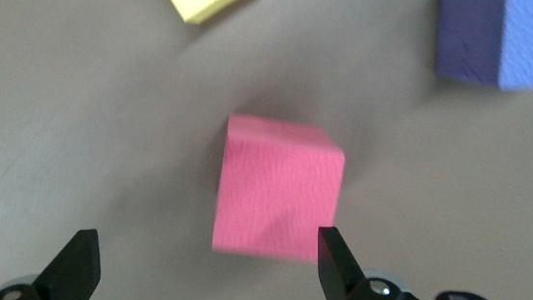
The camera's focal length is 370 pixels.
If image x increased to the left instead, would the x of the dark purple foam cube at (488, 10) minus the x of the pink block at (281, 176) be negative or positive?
Negative

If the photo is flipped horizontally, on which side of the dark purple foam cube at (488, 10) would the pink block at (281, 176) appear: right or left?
Right

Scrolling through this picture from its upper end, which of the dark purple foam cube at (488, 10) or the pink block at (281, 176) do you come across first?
The dark purple foam cube

